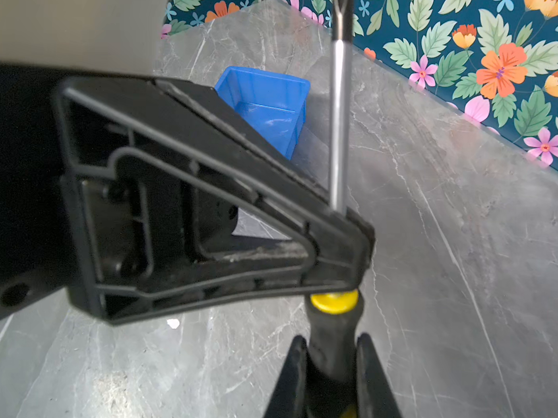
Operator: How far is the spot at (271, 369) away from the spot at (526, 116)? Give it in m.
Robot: 0.490 m
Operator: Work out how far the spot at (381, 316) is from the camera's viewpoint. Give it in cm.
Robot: 28.5 cm
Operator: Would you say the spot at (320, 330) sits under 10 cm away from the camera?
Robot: yes
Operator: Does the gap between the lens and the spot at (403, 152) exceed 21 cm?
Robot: yes
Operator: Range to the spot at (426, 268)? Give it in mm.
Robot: 303 mm
